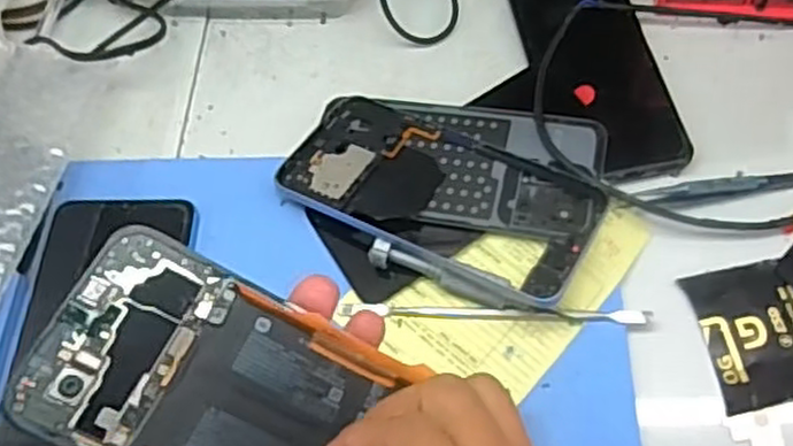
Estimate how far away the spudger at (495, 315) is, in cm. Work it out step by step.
Endpoints: (343, 307), (652, 319)
Physical span: about 16.1 cm
Span in pixels = sqrt((652 - 343)^2 + (319 - 307)^2) = 309 px
Focal length: about 800 px
Distance = focal length * physical span / span in pixels = 800 * 16.1 / 309 = 41.7 cm
